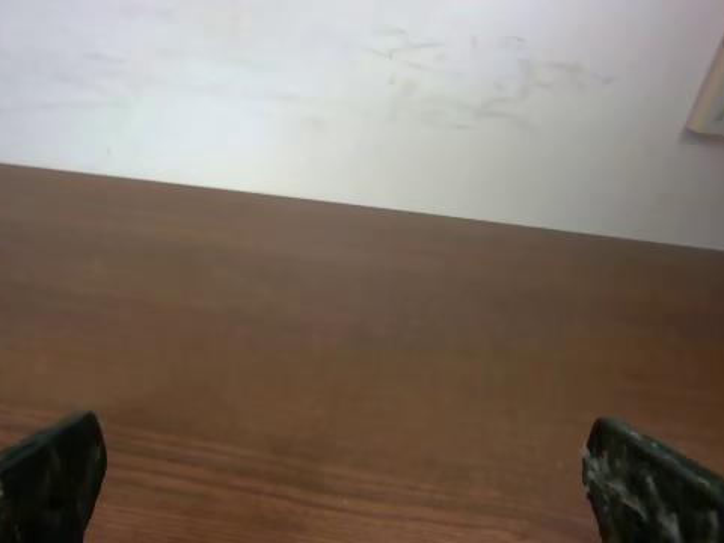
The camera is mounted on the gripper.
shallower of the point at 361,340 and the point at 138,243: the point at 361,340
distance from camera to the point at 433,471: 29.6 centimetres
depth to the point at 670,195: 60.3 centimetres
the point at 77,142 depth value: 60.3 centimetres
